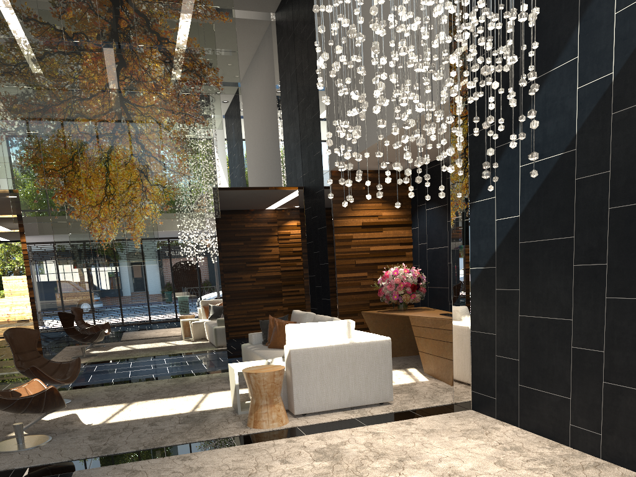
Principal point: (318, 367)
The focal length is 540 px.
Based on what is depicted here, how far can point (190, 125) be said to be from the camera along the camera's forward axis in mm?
7532

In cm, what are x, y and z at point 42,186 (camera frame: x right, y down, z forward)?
(-364, -239, 708)

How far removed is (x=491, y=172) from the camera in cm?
433

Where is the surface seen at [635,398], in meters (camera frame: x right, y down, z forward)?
(1.94, 0.19, 3.27)

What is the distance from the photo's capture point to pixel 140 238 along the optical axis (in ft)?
24.8

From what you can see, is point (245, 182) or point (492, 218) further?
point (245, 182)

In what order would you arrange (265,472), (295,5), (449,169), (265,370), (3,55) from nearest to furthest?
(449,169)
(265,472)
(265,370)
(3,55)
(295,5)

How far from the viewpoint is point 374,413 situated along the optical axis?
5039 mm

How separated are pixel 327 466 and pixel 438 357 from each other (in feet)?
9.96

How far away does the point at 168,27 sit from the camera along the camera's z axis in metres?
7.27

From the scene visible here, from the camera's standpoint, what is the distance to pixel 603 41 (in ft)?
10.5

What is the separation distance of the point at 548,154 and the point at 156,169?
18.2 ft

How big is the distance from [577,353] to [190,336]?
6.50m

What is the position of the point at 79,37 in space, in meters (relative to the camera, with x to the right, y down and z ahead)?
(-3.10, -4.28, 6.96)

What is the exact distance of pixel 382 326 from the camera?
803cm

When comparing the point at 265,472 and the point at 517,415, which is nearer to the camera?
the point at 265,472

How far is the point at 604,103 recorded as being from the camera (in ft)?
10.7

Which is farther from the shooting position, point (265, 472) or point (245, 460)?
point (245, 460)

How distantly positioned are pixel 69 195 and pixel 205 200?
1809 mm

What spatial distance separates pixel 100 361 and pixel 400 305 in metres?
4.77

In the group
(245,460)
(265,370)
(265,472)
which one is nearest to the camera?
(265,472)

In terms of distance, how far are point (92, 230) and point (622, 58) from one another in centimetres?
645

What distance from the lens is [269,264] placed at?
12032 mm
